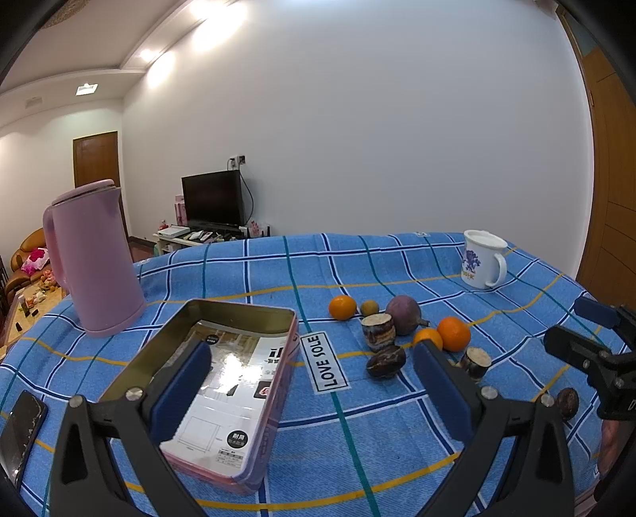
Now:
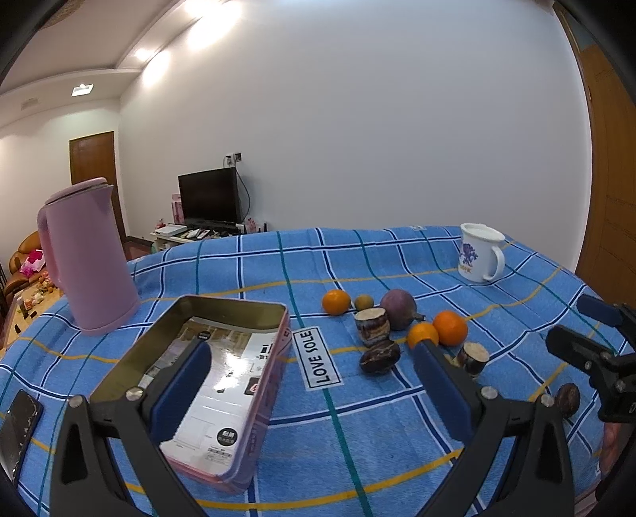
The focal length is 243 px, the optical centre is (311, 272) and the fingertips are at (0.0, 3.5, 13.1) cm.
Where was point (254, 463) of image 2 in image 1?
[265, 465]
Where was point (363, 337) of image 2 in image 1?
[370, 342]
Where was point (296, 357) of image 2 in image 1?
[304, 361]
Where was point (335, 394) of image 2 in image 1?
[342, 397]
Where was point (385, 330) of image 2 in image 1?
[391, 336]
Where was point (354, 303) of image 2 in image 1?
[360, 308]
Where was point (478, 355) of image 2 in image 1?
[480, 360]
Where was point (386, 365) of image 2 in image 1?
[392, 369]
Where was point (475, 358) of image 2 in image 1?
[478, 363]
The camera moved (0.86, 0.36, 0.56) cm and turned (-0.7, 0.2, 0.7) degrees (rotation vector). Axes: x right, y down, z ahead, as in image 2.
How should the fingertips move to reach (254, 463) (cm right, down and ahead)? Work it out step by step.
In image 1: (265, 465)
Lens distortion: too large to triangulate
Depth by eye ≈ 13.8 cm
Right of the camera ≈ -4.3 cm
Down from the camera ≈ 14.4 cm
Offset = (right, down, depth) − fingertips = (-4.3, 14.4, 13.8) − (0.0, 3.5, 13.1) = (-4.3, 10.9, 0.7) cm
Between the fingers? no
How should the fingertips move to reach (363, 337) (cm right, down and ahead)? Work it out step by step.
In image 1: (370, 342)
Lens distortion: small
Corrected for the turn = (370, 342) rotated by (0.7, -0.2, -0.7) degrees = (370, 338)
Parallax in x = 370 − 363 = 7 px, too small to triangulate
Depth by eye ≈ 26.2 cm
Right of the camera ≈ 5.8 cm
Down from the camera ≈ 7.3 cm
Offset = (right, down, depth) − fingertips = (5.8, 7.3, 26.2) − (0.0, 3.5, 13.1) = (5.8, 3.8, 13.1) cm
Between the fingers? no
